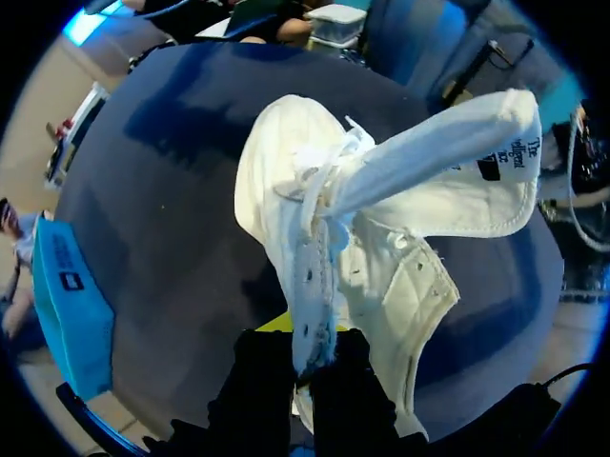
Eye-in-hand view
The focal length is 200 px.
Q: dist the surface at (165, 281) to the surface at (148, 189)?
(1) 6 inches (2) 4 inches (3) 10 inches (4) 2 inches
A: 1
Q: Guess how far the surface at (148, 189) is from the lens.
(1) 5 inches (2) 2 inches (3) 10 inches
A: 3
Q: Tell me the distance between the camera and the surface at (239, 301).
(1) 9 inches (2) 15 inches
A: 1
